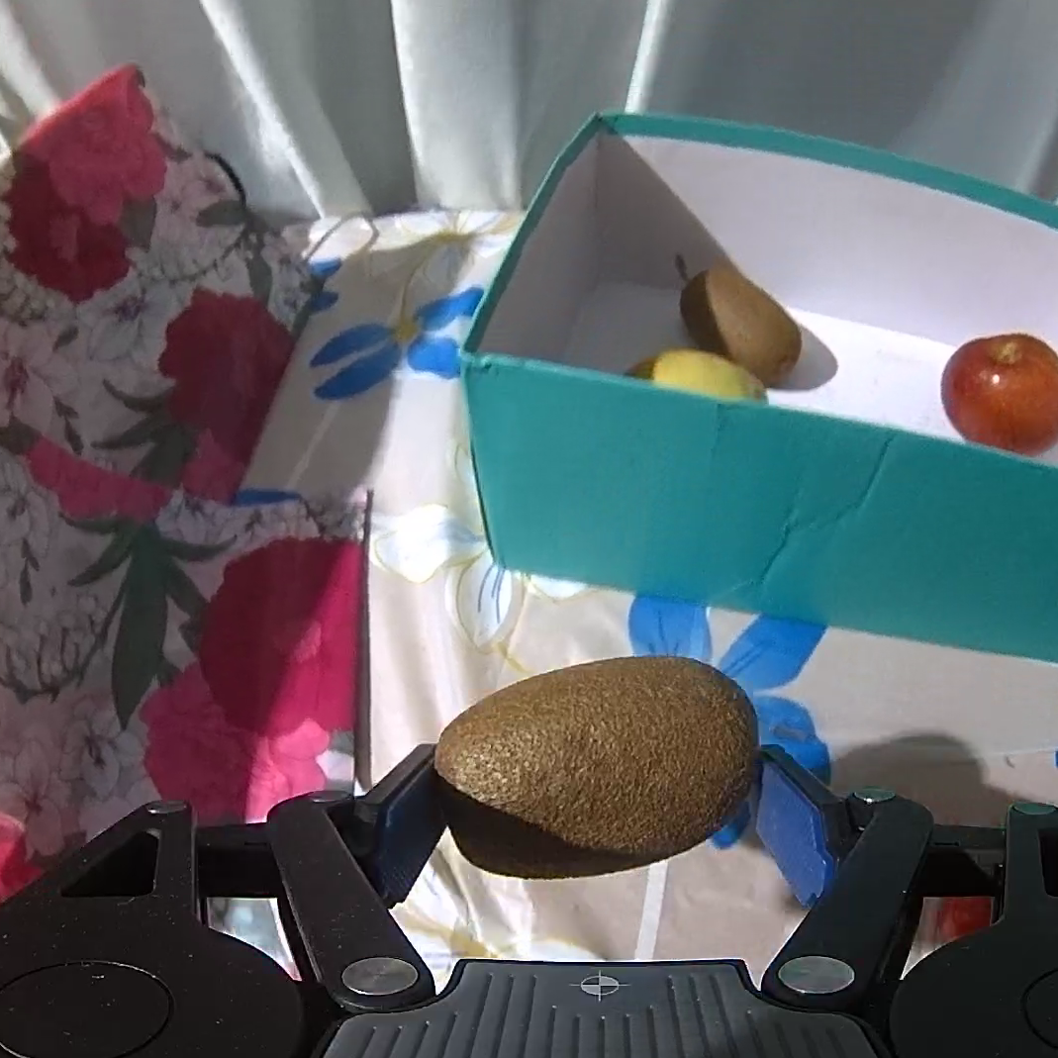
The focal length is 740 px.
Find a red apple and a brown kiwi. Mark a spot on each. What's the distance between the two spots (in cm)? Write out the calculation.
Red apple: at (1004, 386), depth ~ 30.0 cm
Brown kiwi: at (597, 766), depth ~ 12.3 cm
Offset across the image ~ 22.7 cm
Depth offset = 30.0 - 12.3 = 17.7 cm
Straight-line distance = sqrt(offset across the image**2 + depth offset**2) = sqrt(22.7**2 + 17.7**2) = 28.8 cm
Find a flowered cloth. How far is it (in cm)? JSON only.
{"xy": [52, 631], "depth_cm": 23.1}
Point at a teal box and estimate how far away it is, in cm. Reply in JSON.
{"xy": [833, 503], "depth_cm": 22.2}
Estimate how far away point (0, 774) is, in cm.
19.0
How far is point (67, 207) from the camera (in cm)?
23.3
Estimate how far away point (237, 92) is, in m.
0.356
